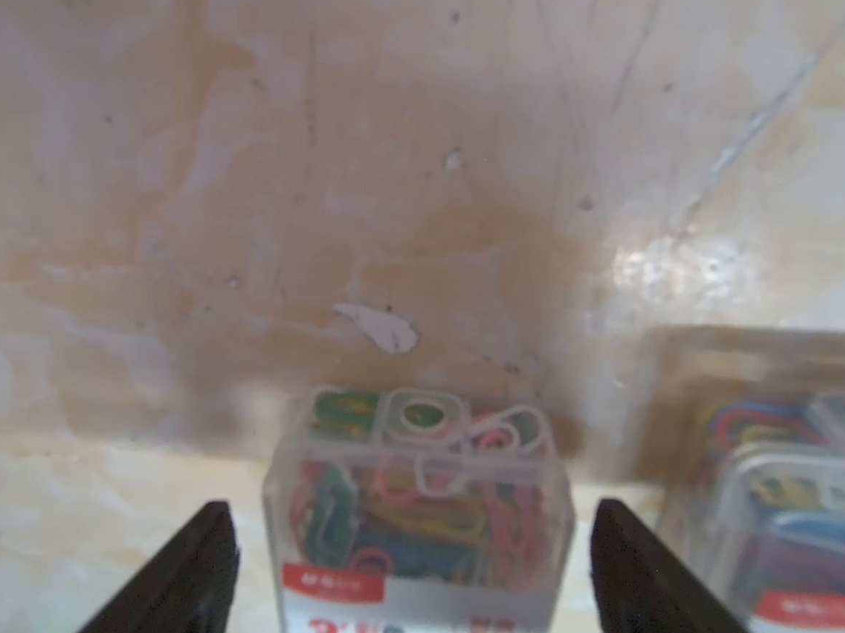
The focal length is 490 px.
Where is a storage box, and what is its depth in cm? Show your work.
Location: (418, 489)
Endpoints: (268, 537), (569, 542)
Size in the image = √((569 - 268)² + (542 - 537)²) = 301 px
True size ≈ 5.0 cm
Depth = focal length · true size / size in the image = 490 · 5.0 / 301 = 8.1 cm
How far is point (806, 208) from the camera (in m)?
0.078
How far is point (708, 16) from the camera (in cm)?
6.8
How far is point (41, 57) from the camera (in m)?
0.077
